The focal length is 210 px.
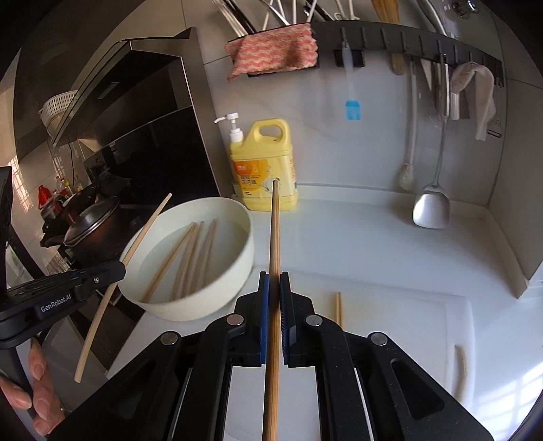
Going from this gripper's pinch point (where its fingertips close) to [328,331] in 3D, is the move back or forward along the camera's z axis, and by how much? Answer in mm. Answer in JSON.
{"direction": "back", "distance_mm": 62}

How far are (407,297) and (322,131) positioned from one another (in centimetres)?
37.5

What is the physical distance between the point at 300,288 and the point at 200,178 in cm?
39.0

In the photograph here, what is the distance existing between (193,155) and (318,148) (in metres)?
0.309

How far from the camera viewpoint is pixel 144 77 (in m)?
0.359

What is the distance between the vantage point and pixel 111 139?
54.5 cm

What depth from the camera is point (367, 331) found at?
23.7cm

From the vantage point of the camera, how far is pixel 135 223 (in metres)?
0.507

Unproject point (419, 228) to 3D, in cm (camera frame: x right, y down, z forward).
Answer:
(32.3, -0.6, 37.7)

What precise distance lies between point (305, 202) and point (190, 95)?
15.19 inches

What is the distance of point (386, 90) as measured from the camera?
0.307 meters

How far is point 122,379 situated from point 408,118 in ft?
1.708

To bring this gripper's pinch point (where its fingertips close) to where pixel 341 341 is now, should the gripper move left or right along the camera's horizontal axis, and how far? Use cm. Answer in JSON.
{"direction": "right", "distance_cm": 2.2}

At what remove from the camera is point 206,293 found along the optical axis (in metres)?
0.264

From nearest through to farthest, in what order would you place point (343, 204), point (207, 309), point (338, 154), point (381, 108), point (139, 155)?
point (207, 309) < point (381, 108) < point (338, 154) < point (343, 204) < point (139, 155)

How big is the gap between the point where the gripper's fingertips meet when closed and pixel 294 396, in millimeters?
172

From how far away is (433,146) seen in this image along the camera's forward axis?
33.1cm

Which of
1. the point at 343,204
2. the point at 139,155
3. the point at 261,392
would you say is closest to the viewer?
the point at 261,392

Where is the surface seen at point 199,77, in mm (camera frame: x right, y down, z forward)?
(-178, -372, 378)

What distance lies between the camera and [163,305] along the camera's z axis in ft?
0.798

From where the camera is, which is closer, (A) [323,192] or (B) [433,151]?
(B) [433,151]

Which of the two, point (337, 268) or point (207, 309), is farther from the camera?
point (337, 268)

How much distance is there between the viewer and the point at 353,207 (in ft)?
1.554

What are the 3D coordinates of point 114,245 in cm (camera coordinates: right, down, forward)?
(-36.1, 3.2, 37.5)

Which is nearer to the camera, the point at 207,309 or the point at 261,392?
the point at 261,392

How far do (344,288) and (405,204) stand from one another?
296 mm

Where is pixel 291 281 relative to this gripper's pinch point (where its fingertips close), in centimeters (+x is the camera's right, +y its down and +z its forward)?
(2.9, 4.4, 20.0)
